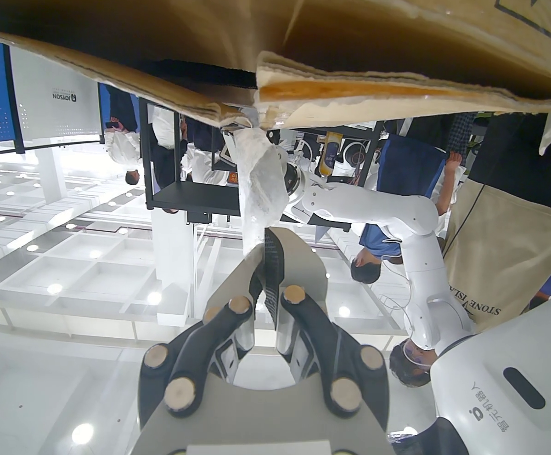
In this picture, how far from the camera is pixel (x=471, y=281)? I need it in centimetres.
84
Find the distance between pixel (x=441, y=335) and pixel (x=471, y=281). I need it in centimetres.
54
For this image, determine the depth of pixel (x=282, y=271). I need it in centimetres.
10
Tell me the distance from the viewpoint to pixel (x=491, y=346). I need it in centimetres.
35
